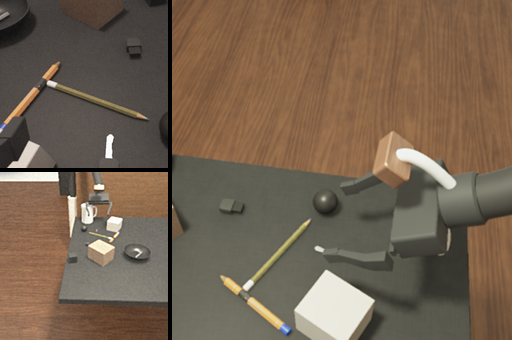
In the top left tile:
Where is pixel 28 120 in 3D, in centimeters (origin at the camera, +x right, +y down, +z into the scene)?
(-7.1, 4.7, 24.8)

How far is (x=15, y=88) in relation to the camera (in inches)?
11.16

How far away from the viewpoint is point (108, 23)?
35.3 centimetres

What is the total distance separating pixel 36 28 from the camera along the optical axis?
365 mm

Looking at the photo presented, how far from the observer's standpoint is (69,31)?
35.1cm

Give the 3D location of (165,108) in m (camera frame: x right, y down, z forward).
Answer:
(0.107, 0.032, 0.233)

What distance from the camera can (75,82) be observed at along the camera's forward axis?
0.277 m

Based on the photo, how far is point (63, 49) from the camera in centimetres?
32.3

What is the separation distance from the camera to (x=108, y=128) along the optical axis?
0.227 meters

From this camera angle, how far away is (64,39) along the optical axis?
0.338m

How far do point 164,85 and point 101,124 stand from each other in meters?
0.107

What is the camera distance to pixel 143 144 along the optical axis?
20.9 cm

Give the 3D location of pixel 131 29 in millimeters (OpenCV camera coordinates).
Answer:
(86, -99, 337)
